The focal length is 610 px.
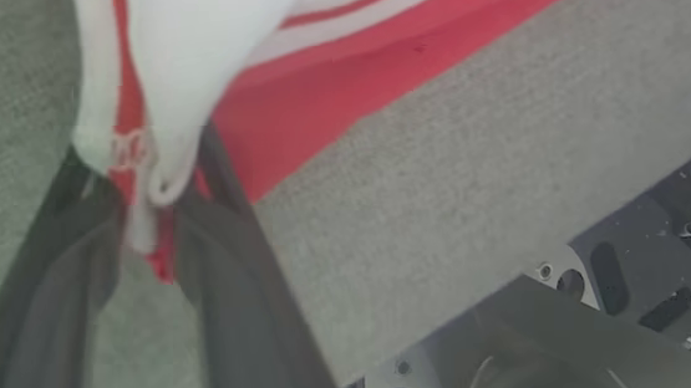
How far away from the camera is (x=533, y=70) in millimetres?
138

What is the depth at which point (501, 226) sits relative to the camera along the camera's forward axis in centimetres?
15.3

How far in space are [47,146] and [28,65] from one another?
14mm

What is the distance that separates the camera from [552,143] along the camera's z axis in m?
0.149

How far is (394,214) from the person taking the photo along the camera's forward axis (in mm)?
137

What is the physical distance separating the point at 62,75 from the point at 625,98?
123 mm

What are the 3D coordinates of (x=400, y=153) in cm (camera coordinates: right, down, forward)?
(1.1, -0.9, 13.0)

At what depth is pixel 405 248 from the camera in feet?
0.468

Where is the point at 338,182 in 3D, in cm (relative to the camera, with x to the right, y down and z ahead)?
(-0.1, -0.3, 12.6)

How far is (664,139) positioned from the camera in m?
0.167

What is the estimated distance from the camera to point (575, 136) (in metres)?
0.152

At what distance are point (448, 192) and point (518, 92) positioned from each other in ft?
0.082

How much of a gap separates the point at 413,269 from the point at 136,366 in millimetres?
62

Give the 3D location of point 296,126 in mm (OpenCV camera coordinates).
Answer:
(-8, -12, 115)

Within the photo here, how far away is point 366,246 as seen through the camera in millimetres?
137

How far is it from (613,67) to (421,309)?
67 mm

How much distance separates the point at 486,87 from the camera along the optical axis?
5.25 inches
